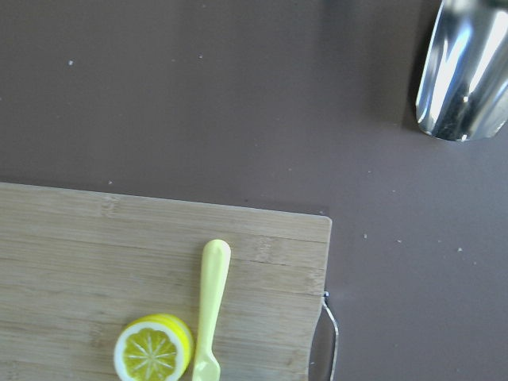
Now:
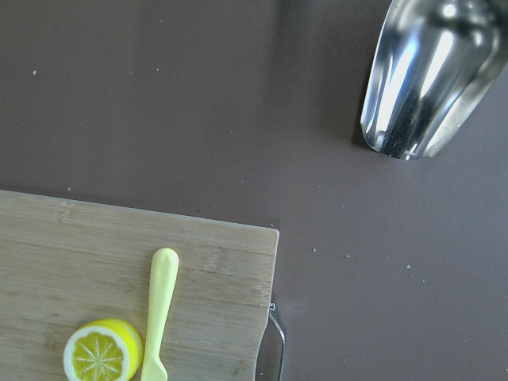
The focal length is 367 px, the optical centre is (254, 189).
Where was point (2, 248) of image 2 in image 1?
[43, 245]
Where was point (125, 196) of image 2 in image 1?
[168, 187]
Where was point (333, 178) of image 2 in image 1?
[383, 162]
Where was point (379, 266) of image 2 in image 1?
[431, 250]
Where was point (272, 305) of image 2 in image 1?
[325, 294]
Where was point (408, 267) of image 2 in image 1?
[459, 249]
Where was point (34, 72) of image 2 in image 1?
[70, 62]
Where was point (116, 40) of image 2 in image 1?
[155, 25]
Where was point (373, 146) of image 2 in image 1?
[425, 129]
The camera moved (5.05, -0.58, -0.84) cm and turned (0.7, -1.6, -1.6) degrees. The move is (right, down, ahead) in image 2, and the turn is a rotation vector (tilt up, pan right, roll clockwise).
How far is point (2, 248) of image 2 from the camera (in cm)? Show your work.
In image 1: (43, 245)
Lens distortion: small
Corrected for the turn = (43, 245) rotated by (-0.7, 1.6, 1.6) degrees = (55, 243)
Disparity in x = 55 − 2 = 53 px
Pixels from centre = 55 − 254 = -199 px
Depth = (focal length × move right − pixels from centre × move ahead) / disparity = (367 × 5.05 − (-199) × (-0.84)) / 53 = (1853.35 − 167.16) / 53 = 1686.19 / 53 = 31.8 cm
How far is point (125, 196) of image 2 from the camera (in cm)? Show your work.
In image 1: (168, 187)
Lens distortion: small
Corrected for the turn = (168, 187) rotated by (-0.7, 1.6, 1.6) degrees = (179, 189)
Disparity in x = 179 − 125 = 54 px
Pixels from centre = 179 − 254 = -75 px
Depth = (focal length × move right − pixels from centre × move ahead) / disparity = (367 × 5.05 − (-75) × (-0.84)) / 54 = (1853.35 − 63) / 54 = 1790.35 / 54 = 33.2 cm
